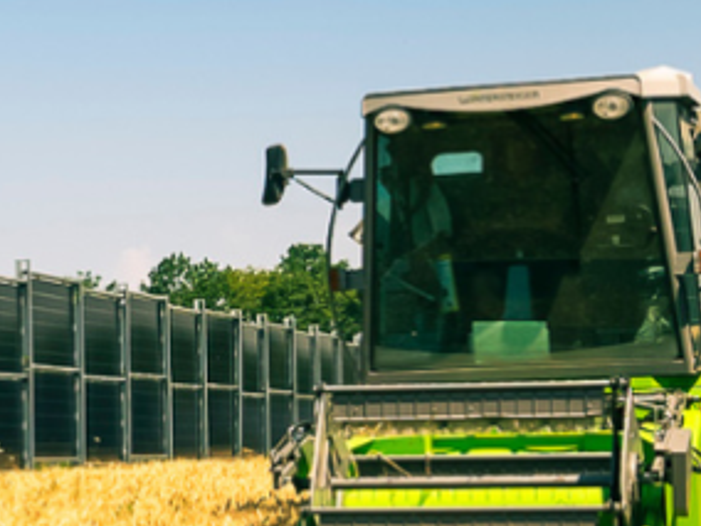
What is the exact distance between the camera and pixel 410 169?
11315 millimetres

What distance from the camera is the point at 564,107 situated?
1079 centimetres

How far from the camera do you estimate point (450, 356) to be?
11344mm

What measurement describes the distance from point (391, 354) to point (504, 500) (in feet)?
8.57

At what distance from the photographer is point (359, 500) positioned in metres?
9.23

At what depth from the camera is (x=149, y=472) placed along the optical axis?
858 inches

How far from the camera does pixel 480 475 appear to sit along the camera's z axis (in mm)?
9558

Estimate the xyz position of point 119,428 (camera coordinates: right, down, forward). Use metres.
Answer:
(-3.50, 2.50, 30.14)

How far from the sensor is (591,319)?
1121 cm

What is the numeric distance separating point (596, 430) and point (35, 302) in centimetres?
1780

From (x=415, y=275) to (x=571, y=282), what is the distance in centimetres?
87

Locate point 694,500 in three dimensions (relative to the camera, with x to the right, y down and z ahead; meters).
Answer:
(1.56, 1.08, 9.23)

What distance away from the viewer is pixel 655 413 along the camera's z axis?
959cm

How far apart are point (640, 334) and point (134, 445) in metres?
20.5

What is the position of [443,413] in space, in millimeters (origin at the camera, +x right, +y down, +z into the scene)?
(468, 776, 10361)

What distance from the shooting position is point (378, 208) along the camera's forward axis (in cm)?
1133
